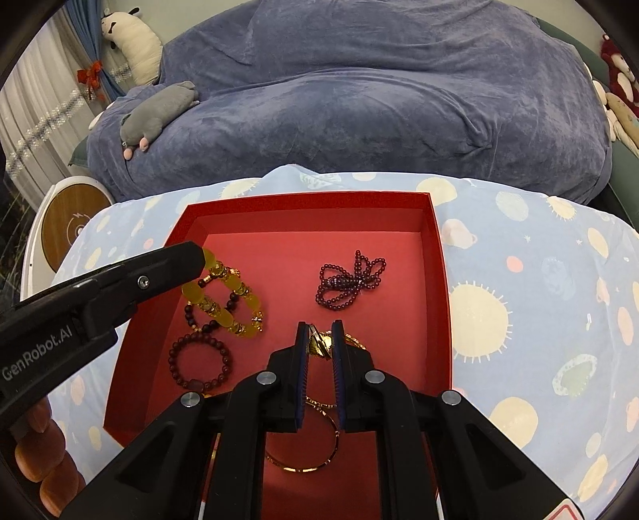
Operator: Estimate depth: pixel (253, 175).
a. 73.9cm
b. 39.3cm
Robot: a
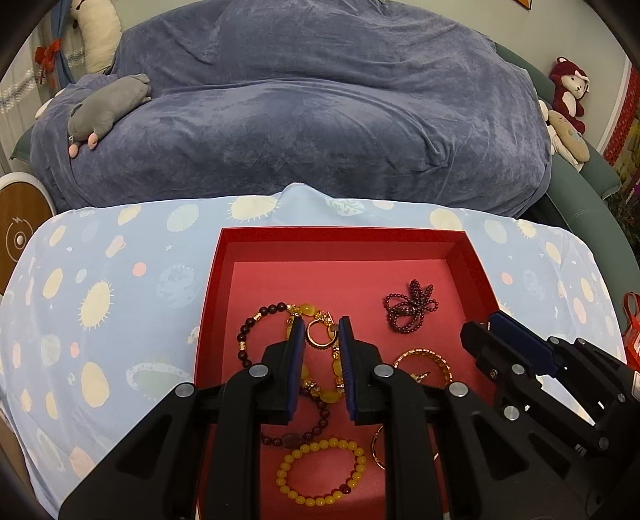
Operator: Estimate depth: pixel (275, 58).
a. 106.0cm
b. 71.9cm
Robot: b
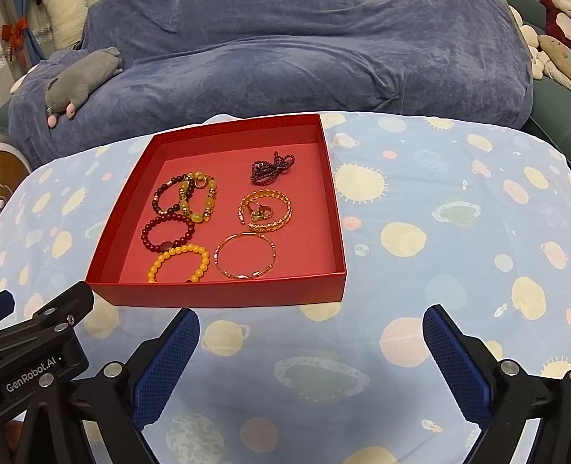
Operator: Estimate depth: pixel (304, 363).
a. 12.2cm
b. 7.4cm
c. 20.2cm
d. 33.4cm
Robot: c
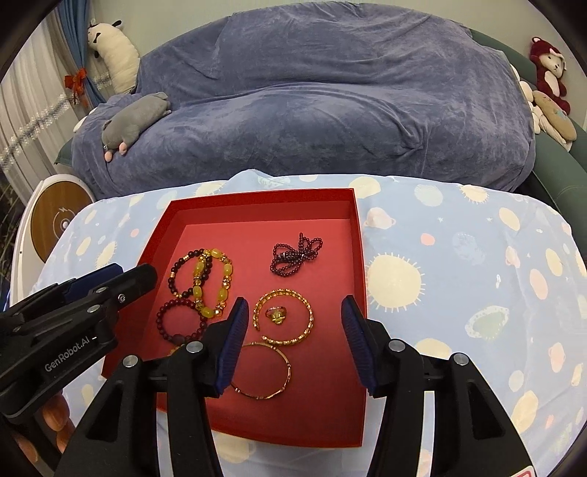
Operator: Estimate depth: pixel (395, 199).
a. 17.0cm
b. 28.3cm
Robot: b
